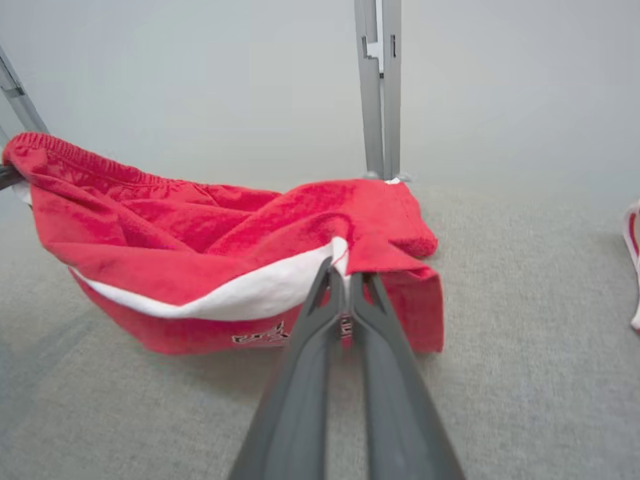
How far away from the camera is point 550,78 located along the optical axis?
1.695 ft

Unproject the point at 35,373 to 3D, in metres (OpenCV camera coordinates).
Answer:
(-0.213, 0.100, 0.245)

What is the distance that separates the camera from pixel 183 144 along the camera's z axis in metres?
0.87

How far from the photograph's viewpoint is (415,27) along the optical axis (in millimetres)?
544

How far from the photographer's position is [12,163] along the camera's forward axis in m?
0.21

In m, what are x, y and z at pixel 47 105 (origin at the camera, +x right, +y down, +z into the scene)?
(-0.786, -0.388, 0.941)

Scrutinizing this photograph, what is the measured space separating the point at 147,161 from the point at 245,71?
1.428ft

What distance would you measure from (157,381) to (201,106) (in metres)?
0.72

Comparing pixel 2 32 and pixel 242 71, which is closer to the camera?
pixel 242 71

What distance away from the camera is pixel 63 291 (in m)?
0.32

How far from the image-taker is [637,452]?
14.8 centimetres

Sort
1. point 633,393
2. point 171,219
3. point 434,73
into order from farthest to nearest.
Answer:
point 434,73 → point 171,219 → point 633,393

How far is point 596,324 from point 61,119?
1269 millimetres

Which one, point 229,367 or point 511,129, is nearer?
point 229,367

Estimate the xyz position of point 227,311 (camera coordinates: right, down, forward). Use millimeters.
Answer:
(-37, 28, 132)

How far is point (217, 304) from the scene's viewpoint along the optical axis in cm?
13.0

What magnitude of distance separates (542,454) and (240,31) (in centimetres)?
77.2

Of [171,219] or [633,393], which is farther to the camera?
[171,219]

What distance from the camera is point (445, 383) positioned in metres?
0.19

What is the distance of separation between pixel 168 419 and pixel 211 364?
39 millimetres

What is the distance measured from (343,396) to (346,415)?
1.1cm

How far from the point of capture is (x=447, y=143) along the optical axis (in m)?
0.64

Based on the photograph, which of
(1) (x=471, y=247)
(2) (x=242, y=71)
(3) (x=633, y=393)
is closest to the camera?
(3) (x=633, y=393)
